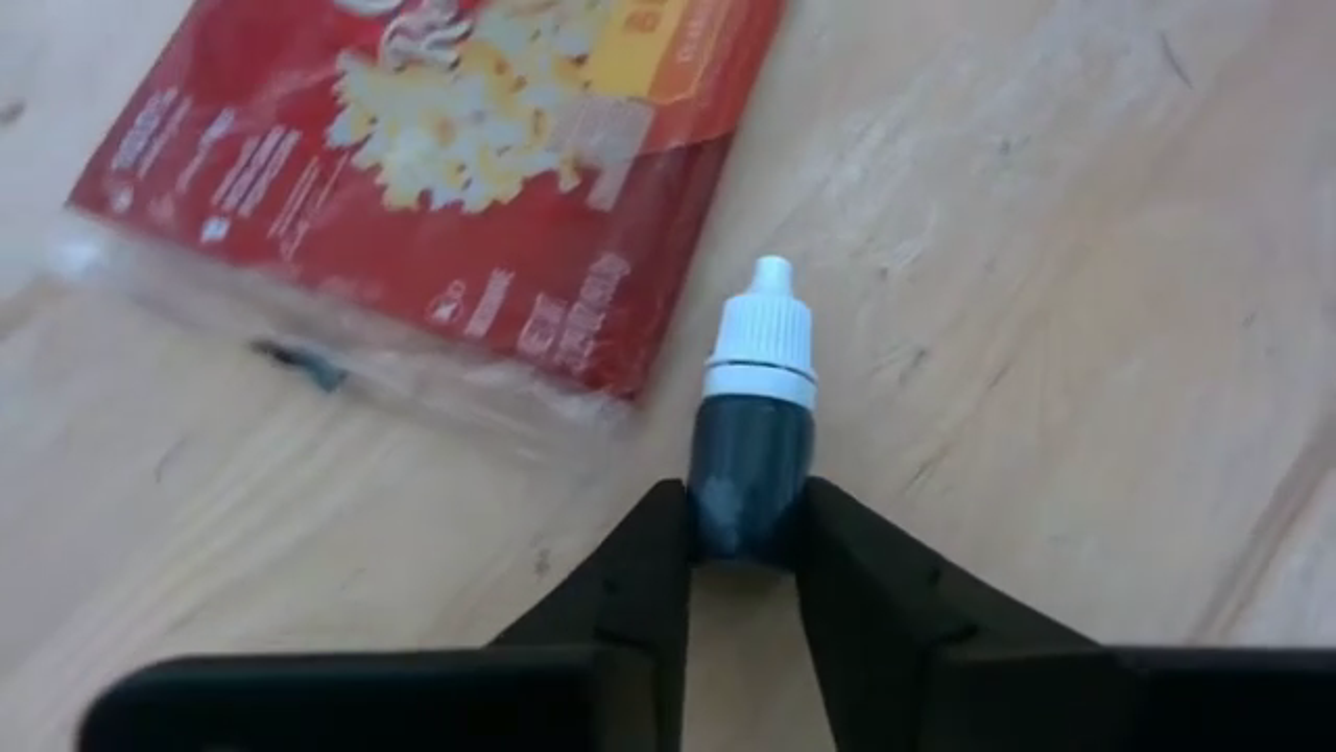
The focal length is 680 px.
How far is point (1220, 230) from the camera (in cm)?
11.6
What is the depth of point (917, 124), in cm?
12.1
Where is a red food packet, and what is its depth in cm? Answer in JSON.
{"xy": [443, 157], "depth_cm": 10.3}
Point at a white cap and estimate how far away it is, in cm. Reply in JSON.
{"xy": [758, 366], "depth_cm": 9.7}
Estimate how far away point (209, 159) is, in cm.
10.5
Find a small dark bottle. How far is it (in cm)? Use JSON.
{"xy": [754, 439], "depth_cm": 9.5}
